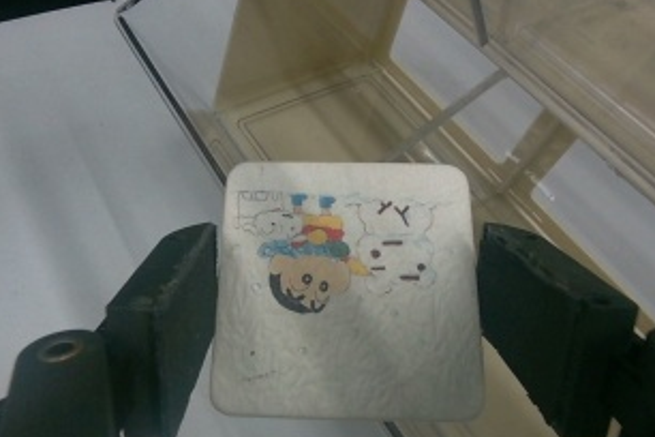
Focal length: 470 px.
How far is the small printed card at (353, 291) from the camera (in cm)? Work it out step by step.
True span: about 4.8 cm
Edge pixels: (221, 291), (476, 291)
Span in the image = 476 - 221 = 255 px
Depth = focal length * true span / span in the image = 470 * 4.8 / 255 = 8.8 cm
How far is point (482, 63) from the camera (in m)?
0.336
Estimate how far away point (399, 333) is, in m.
0.084
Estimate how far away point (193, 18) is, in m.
0.321
